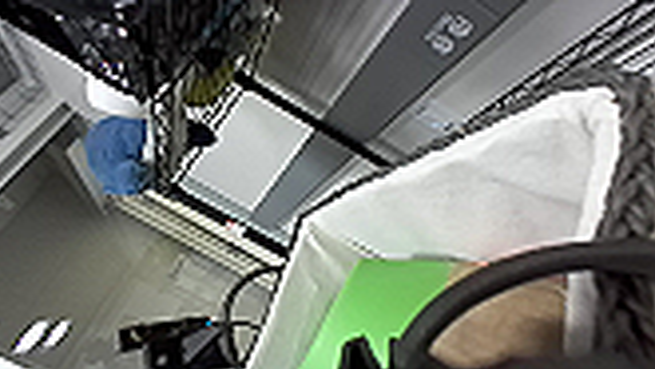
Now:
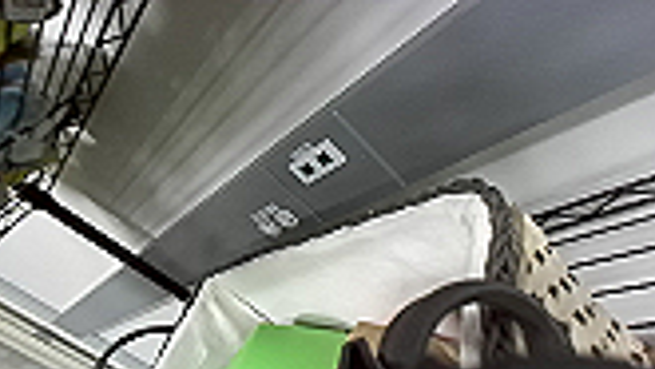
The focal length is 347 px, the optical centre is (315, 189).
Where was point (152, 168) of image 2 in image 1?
[329, 29]
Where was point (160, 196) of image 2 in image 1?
[335, 59]
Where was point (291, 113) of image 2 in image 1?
out of view
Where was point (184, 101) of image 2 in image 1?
out of view
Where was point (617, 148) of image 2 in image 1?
out of view
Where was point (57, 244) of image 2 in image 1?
[251, 138]
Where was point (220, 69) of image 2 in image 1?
out of view
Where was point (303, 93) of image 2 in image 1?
out of view
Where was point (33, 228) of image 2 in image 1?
[234, 127]
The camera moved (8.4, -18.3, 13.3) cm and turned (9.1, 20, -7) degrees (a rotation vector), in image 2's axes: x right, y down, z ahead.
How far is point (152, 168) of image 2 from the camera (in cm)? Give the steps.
Match in image 1: (329, 29)
Lens distortion: small
With the camera's turn undone = (329, 29) rotated by (-9.1, -20, 7) degrees = (223, 83)
Shift in y = 83 - 168 = -85 px
Pixels from centre = 83 - 189 = -106 px
Depth = (focal length × move down - pixels from centre × move ahead) / shift = (347 × (-18.3) - (-106) × 13.3) / (-85) = (-6350.1 - (-1409.8)) / (-85) = -4940.3 / (-85) = 58.1 cm
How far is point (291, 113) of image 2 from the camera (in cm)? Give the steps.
Match in image 1: out of view, so can't triangulate
Depth by eye ≈ 40.9 cm
